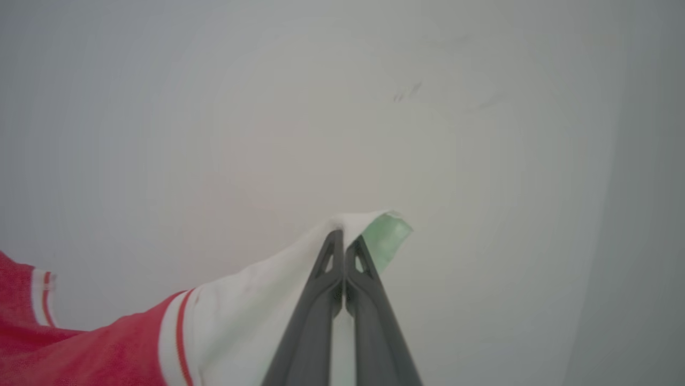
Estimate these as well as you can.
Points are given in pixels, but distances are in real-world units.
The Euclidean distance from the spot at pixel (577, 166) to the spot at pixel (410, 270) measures 24 cm.
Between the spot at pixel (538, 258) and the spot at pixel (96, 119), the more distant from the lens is the spot at pixel (96, 119).
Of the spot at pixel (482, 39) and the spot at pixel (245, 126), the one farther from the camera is the spot at pixel (245, 126).
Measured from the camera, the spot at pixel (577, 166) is 31 cm away.
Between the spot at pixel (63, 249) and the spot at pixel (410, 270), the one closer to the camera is the spot at pixel (410, 270).
